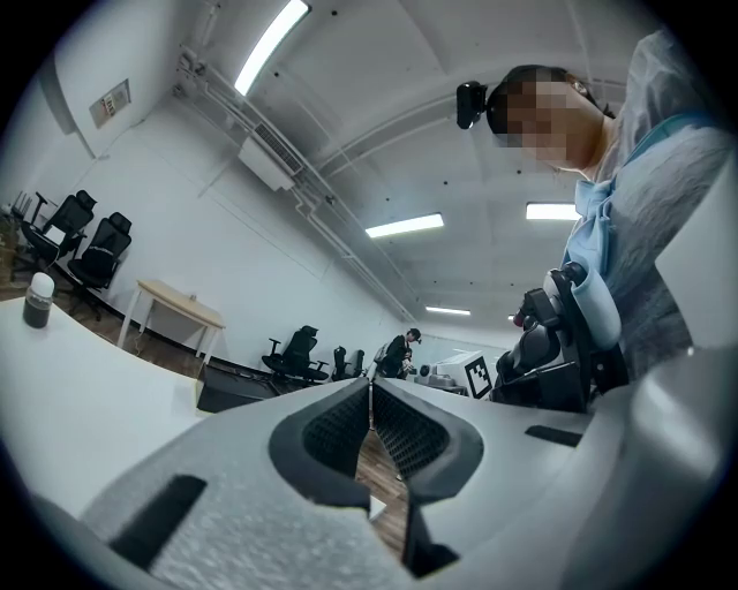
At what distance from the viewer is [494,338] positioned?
177.61 inches

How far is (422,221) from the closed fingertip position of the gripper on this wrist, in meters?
2.40

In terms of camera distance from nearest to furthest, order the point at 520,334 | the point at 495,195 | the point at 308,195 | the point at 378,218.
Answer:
the point at 495,195
the point at 308,195
the point at 378,218
the point at 520,334

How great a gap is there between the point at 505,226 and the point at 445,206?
3.759ft

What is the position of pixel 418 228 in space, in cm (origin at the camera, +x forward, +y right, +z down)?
(230.3, 66.5, -93.7)

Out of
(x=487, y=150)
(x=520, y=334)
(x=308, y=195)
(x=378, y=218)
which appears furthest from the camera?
(x=520, y=334)

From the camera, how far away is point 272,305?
2897 mm

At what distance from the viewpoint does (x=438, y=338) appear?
5.45 metres

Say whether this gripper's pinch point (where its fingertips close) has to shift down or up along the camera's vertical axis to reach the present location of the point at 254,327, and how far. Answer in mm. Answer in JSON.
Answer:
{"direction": "down", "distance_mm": 505}

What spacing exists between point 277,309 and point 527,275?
5.45 m

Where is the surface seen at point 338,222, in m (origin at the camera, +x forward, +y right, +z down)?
(3.667, -0.710, -1.615)

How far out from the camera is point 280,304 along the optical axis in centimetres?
301.0

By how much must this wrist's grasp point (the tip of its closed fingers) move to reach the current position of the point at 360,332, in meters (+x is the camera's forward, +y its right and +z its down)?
(4.609, -0.285, 0.968)

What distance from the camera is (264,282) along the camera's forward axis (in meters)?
2.76

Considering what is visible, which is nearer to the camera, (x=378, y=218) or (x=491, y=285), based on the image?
(x=378, y=218)

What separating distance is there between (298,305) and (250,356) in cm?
128.1

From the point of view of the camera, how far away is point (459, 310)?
4.32 meters

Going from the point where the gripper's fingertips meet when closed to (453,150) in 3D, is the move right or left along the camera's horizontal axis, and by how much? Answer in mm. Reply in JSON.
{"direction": "right", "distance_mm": 1093}

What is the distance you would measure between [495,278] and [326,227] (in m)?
4.12

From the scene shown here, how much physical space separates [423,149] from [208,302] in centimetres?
381.3

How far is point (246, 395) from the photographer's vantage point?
0.38m

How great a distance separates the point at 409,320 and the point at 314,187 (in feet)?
16.87

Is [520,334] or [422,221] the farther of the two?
[520,334]

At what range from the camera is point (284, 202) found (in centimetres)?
287.7

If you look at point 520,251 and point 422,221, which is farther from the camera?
point 520,251

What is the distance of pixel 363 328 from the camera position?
480.9 centimetres

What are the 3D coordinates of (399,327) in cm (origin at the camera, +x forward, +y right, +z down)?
(639.1, 108.9, 121.5)
